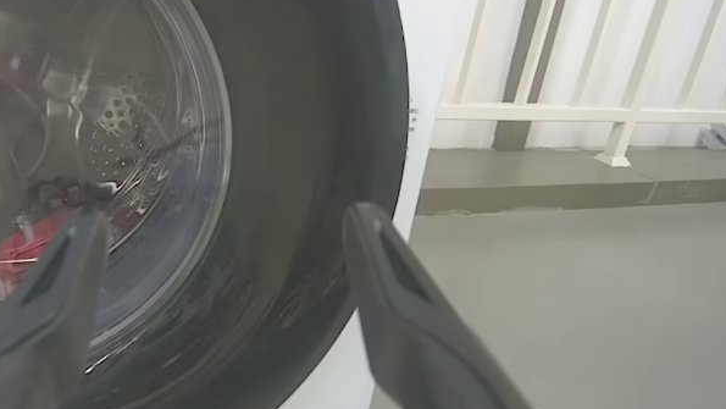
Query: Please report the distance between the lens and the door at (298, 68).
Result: 1.0 feet.
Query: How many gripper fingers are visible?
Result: Two fingers
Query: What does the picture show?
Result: A two-fingered gripper is in front of the round, dark-rimmed door of a white washing machine, with a pale railing and grey floor to the right.
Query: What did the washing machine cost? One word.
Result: Unknown
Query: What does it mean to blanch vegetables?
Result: Boil briefly, then cool in ice water
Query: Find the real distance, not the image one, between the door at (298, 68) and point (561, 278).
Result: 3.5 feet.
